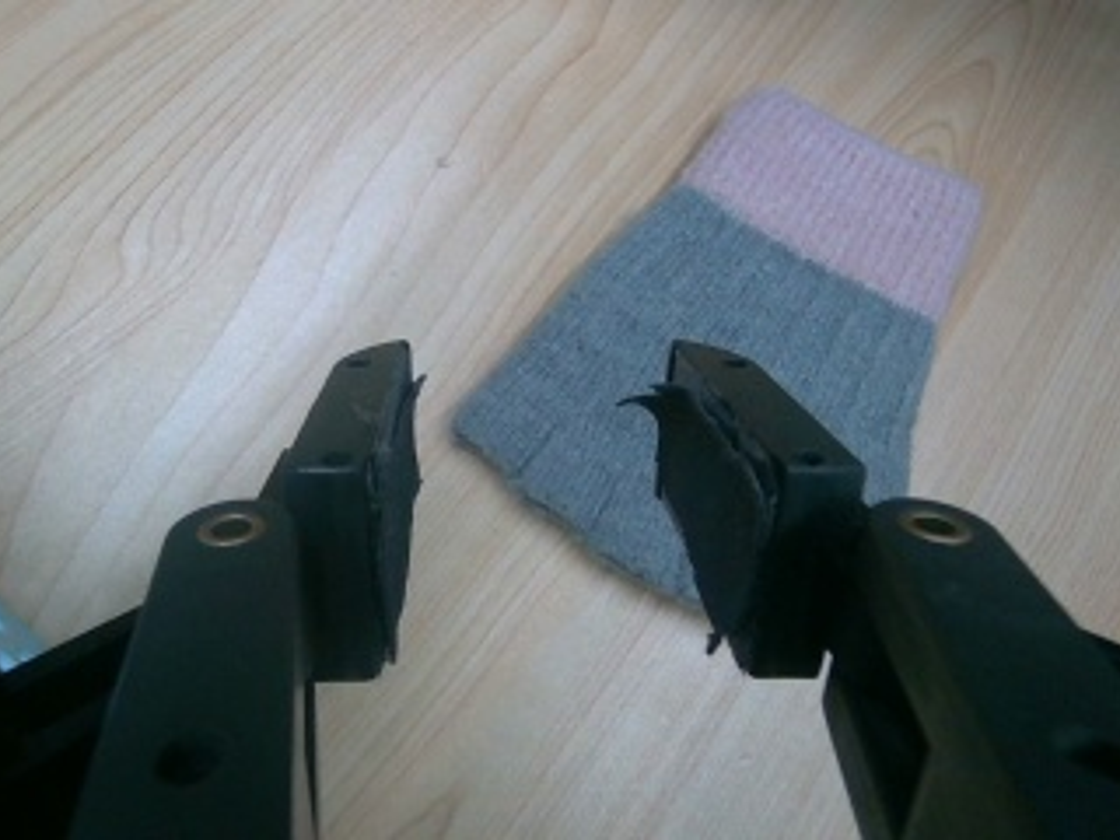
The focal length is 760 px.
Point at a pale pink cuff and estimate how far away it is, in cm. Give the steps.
Position in the image: (873, 215)
Edge pixels: (717, 134), (964, 258)
Span in the image = √((964 − 717)² + (258 − 134)²) = 276 px
Real span ≈ 8.0 cm
Distance from the camera = focal length × real span / span in the image = 760 × 8.0 / 276 = 22.0 cm
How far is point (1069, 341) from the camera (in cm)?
23.3
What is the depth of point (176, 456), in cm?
19.0
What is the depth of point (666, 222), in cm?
21.7
